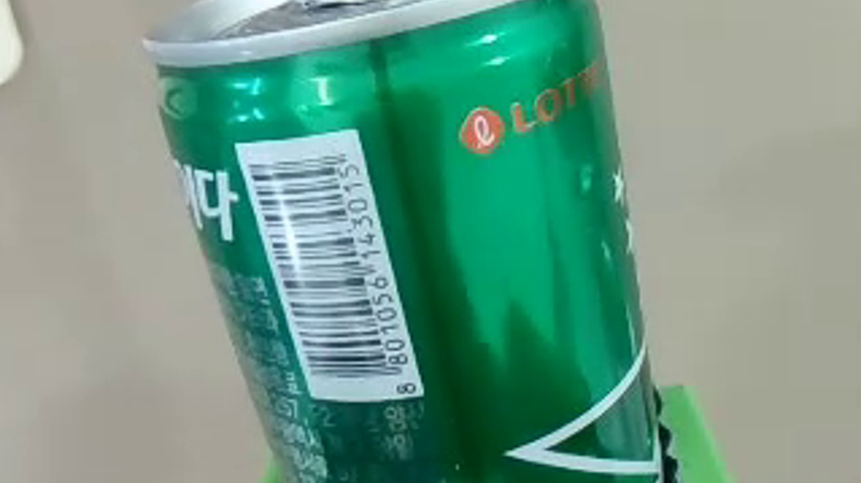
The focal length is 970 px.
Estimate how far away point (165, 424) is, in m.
0.436
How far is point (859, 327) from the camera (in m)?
0.492
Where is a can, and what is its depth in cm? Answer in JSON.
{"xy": [387, 117], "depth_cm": 9.7}
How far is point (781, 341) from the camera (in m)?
0.484
